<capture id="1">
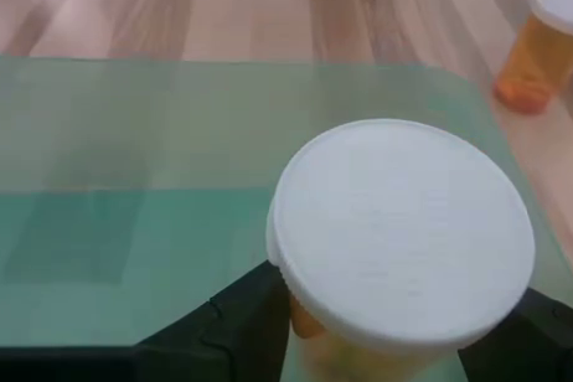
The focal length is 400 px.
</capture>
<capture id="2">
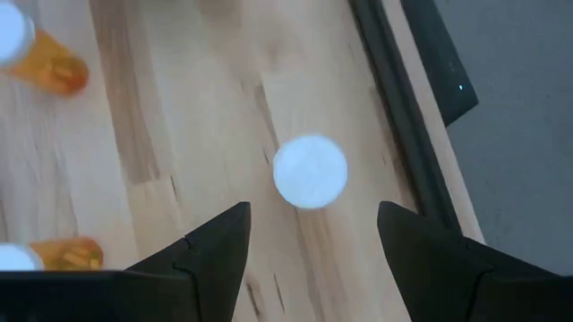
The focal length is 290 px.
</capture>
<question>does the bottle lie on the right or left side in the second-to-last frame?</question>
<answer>right</answer>
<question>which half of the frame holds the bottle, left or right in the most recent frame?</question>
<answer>left</answer>
